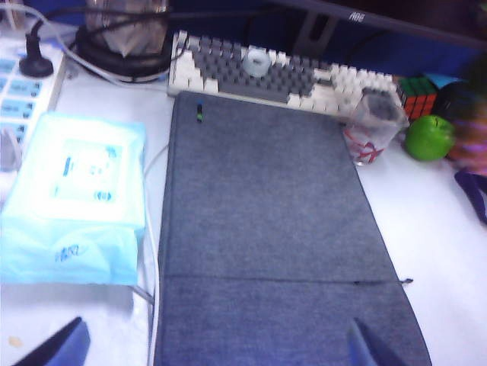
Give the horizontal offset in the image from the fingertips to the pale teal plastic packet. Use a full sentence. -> Centering the tool tip on the pale teal plastic packet calls for a sideways translation of 150 mm to the left.
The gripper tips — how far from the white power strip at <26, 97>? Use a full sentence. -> The white power strip at <26, 97> sits 443 mm from the gripper's fingertips.
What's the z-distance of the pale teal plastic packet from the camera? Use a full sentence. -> Along the camera's viewing axis, the pale teal plastic packet is 309 mm out.
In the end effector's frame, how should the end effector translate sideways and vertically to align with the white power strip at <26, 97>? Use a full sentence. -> The in-plane displacement from the gripper axis to the white power strip at <26, 97> amounts to 266 mm to the left and 33 mm down.
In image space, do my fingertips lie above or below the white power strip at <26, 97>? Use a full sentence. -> In the picture, the fingertips are below the white power strip at <26, 97>.
